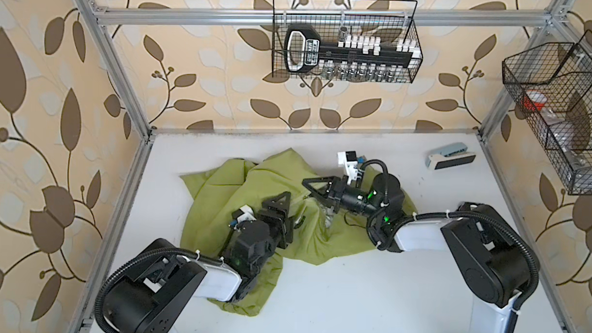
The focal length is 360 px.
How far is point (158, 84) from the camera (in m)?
1.119
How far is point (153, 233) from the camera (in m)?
0.992
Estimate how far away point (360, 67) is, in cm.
89.0
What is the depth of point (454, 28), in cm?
97.5
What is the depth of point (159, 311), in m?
0.461
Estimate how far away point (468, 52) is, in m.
1.034
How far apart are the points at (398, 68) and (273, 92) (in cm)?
41.7
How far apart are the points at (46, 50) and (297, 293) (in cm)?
80.6
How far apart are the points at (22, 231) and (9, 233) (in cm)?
3.3
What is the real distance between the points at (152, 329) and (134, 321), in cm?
2.5
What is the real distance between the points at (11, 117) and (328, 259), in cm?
75.8
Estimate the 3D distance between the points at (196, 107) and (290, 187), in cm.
50.9
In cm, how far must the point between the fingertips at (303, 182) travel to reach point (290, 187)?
3.7
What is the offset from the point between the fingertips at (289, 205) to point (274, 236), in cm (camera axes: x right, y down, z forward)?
-3.4, 5.8, -10.6
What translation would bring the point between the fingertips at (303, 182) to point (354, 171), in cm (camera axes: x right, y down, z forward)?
12.4, -2.7, 0.3
